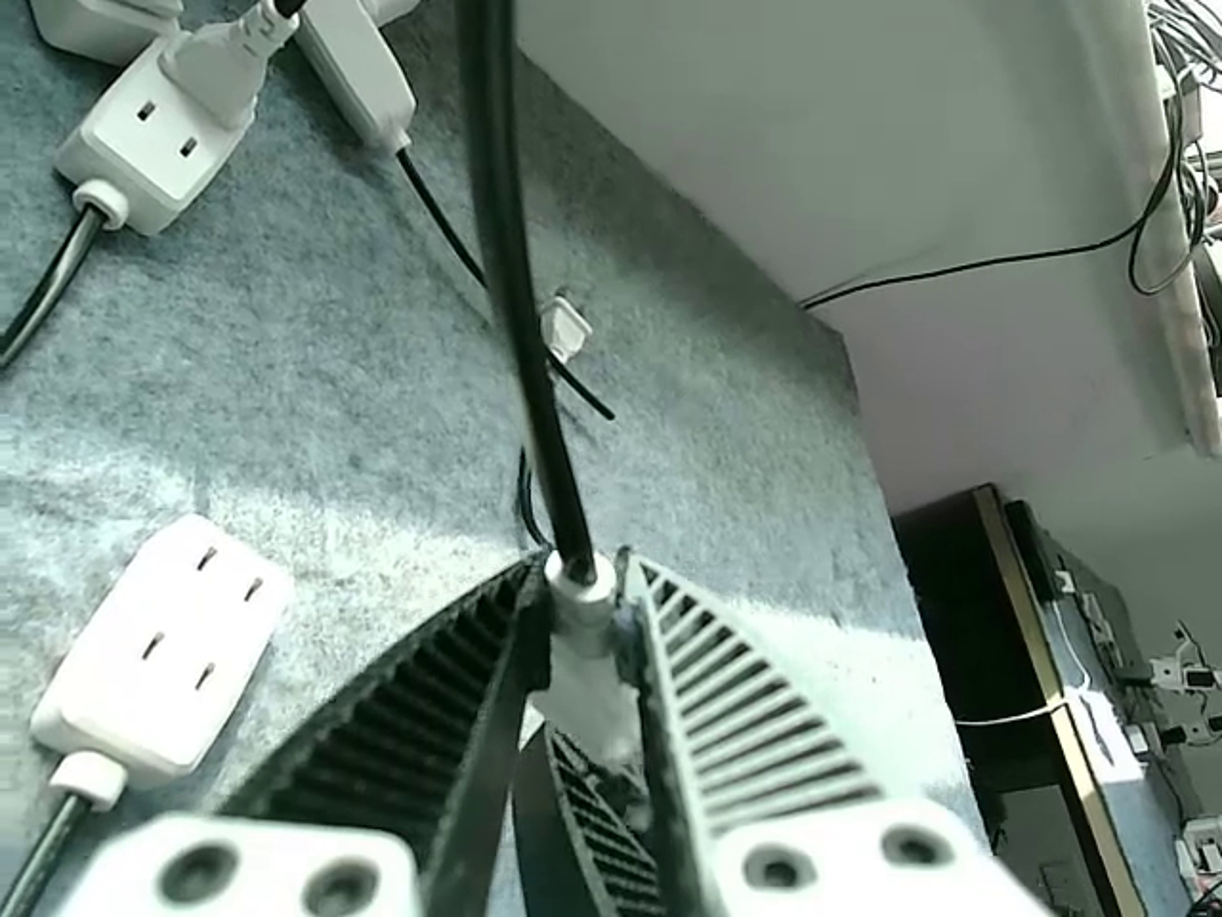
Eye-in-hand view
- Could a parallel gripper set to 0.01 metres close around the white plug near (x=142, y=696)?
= Nope
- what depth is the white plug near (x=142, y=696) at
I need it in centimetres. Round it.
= 16
